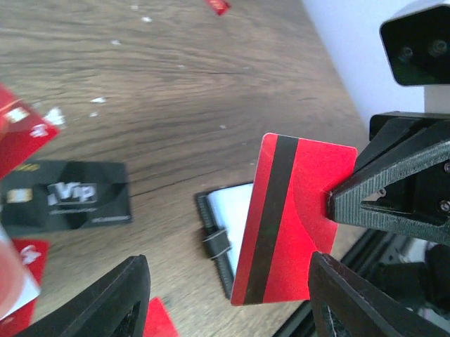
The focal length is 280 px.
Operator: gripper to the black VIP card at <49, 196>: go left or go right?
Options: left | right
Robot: left
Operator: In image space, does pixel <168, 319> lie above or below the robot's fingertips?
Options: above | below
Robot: below
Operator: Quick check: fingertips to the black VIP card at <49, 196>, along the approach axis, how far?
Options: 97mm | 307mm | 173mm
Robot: 97mm
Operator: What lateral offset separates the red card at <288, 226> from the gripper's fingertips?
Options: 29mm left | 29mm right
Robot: 29mm right
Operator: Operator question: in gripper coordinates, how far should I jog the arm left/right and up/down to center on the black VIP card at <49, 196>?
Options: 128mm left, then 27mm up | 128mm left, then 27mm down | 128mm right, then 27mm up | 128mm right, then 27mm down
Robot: 128mm left, then 27mm down
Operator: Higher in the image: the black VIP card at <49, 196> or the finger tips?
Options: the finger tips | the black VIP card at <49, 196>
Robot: the black VIP card at <49, 196>
